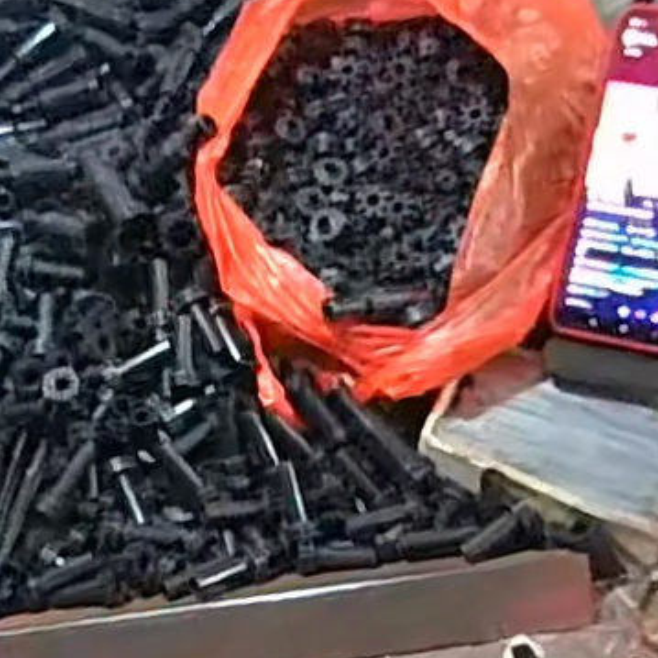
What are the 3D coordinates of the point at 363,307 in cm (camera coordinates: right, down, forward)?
(1.7, -1.1, 53.4)

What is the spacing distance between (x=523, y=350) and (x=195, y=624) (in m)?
0.223

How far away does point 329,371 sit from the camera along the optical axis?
0.561 metres

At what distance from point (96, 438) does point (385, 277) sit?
0.173 meters

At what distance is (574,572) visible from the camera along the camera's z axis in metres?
0.511

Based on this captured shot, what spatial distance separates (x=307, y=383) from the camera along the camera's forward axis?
558 millimetres

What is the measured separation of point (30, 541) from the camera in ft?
1.653

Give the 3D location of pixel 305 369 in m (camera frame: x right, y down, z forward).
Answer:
(-0.014, 0.022, 0.562)

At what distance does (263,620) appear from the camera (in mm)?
496

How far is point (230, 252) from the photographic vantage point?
554 millimetres

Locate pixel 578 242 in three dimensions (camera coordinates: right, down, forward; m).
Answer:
(0.126, -0.044, 0.549)

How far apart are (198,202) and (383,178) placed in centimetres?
10.6

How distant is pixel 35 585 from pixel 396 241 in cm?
25.9

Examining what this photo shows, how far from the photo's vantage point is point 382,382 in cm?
53.8

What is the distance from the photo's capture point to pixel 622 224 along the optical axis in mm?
544

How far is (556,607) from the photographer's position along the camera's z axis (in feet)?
1.674

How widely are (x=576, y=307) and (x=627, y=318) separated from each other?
0.026m
